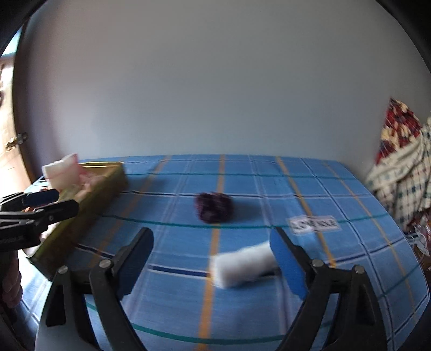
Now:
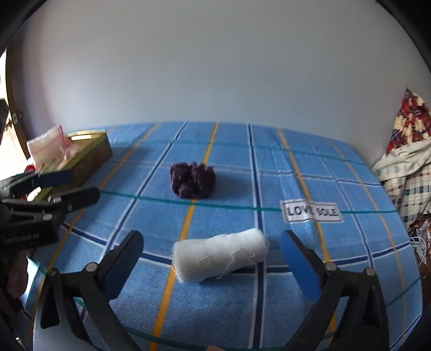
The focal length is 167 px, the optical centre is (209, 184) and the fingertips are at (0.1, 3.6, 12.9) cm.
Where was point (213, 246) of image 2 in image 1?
[245, 256]
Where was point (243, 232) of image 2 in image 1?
[263, 245]
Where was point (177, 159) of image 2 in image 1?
[195, 190]
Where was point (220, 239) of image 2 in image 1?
[248, 250]
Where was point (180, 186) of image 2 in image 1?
[206, 213]
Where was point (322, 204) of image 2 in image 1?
[322, 217]
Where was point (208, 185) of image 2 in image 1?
[228, 211]
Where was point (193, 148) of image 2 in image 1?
[206, 178]
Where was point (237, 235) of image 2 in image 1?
[260, 247]
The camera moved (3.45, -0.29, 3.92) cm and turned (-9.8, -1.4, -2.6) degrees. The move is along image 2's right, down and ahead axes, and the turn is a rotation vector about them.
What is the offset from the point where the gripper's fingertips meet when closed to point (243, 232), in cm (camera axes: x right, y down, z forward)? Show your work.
Same point in image 1: (263, 245)
Lens distortion: too large to triangulate
Depth ≈ 13.9 cm
Right of the camera ≈ 3.0 cm
Down from the camera ≈ 4.2 cm
Offset = (right, down, depth) − fingertips = (3.0, 4.2, 13.9) − (0.1, 3.6, 12.9) = (2.9, 0.6, 1.0) cm
Is that point where the fingertips would close? maybe
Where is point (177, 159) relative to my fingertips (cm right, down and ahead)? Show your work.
Same point in image 1: (195, 190)
Lens distortion: small
Corrected for the turn = (195, 190) rotated by (9.8, 1.4, 2.6) degrees = (199, 161)
Shift in x = 199 − 177 = 22 px
Pixels from centre = 199 − 209 = -10 px
Depth = (focal length × move right − pixels from centre × move ahead) / shift = (167 × 3.45 − (-10) × 3.92) / 22 = (576.15 − (-39.2)) / 22 = 615.35 / 22 = 28.0 cm
Right of the camera ≈ -5.5 cm
Down from the camera ≈ -4.1 cm
Offset = (right, down, depth) − fingertips = (-5.5, -4.1, 28.0) − (0.1, 3.6, 12.9) = (-5.6, -7.7, 15.1) cm
Is that point where the fingertips would close? no
